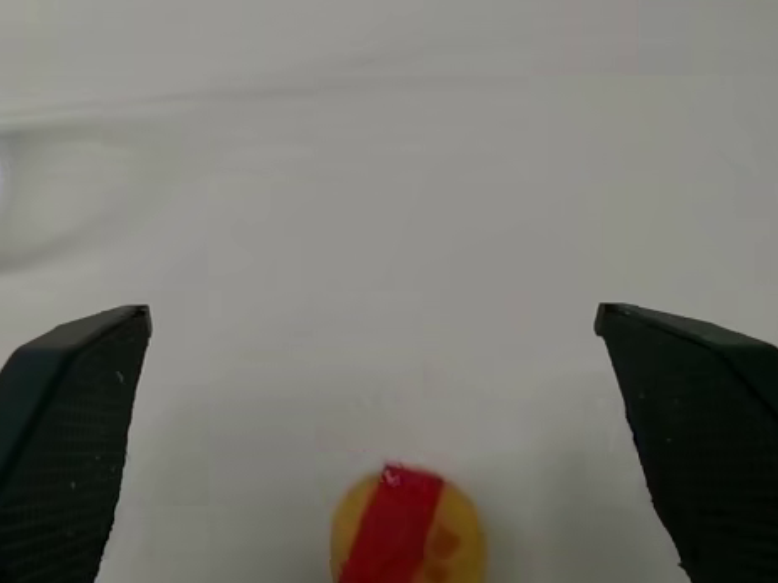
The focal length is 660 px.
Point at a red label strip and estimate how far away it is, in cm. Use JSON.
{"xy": [385, 558], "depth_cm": 11.4}
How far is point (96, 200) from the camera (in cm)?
19.8
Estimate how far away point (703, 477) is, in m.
0.08
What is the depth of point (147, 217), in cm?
19.3
